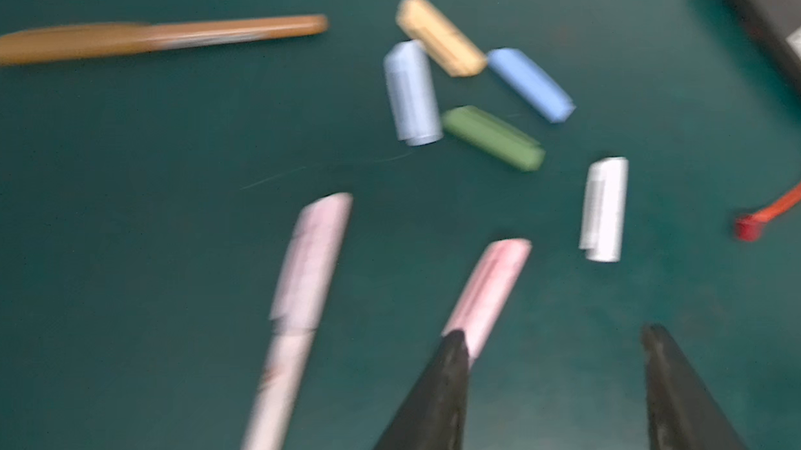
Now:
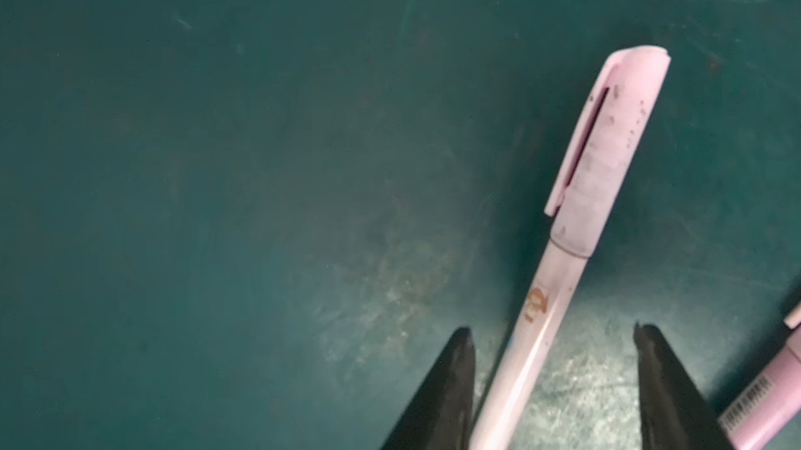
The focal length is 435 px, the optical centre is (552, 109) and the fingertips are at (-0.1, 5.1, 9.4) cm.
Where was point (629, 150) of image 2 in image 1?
[329, 255]
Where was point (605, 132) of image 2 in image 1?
[310, 249]
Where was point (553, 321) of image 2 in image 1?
[290, 382]
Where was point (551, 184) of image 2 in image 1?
[272, 298]
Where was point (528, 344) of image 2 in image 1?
[269, 404]
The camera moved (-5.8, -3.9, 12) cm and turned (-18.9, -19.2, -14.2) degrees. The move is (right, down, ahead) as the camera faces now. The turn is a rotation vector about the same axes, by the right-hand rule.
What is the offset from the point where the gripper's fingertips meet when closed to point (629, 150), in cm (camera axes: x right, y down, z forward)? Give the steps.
Match in image 1: (329, 255)
Lens distortion: small
Corrected for the turn = (329, 255) rotated by (18.9, 19.2, 14.2) degrees = (488, 66)
Disparity in x = 488 - 629 = -141 px
Pixels from centre = 488 - 552 = -64 px
Depth = (focal length * move right - pixels from centre * move ahead) / disparity = (435 * (-5.8) - (-64) * 12) / (-141) = (-2523 - (-768)) / (-141) = -1755 / (-141) = 12.4 cm
Right of the camera = (x - centre x) * depth / focal length = (629 - 552) * 12.4 / 435 = 2.2 cm
Down from the camera = (y - centre y) * depth / focal length = (150 - 109) * 12.4 / 435 = 1.2 cm
From the fingertips = (right, down, depth) - fingertips = (2.2, 1.2, 12.4) - (-0.1, 5.1, 9.4) = (2.3, -3.9, 3.0) cm
If I closed now, would that point be between the fingertips? no
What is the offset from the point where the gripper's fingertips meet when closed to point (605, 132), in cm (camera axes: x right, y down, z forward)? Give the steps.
Match in image 1: (310, 249)
Lens distortion: small
Corrected for the turn = (310, 249) rotated by (18.9, 19.2, 14.2) degrees = (474, 56)
Disparity in x = 474 - 605 = -131 px
Pixels from centre = 474 - 552 = -78 px
Depth = (focal length * move right - pixels from centre * move ahead) / disparity = (435 * (-5.8) - (-78) * 12) / (-131) = (-2523 - (-936)) / (-131) = -1587 / (-131) = 12.1 cm
Right of the camera = (x - centre x) * depth / focal length = (605 - 552) * 12.1 / 435 = 1.5 cm
Down from the camera = (y - centre y) * depth / focal length = (132 - 109) * 12.1 / 435 = 0.6 cm
From the fingertips = (right, down, depth) - fingertips = (1.5, 0.6, 12.1) - (-0.1, 5.1, 9.4) = (1.6, -4.5, 2.7) cm
If I closed now, would that point be between the fingertips? no
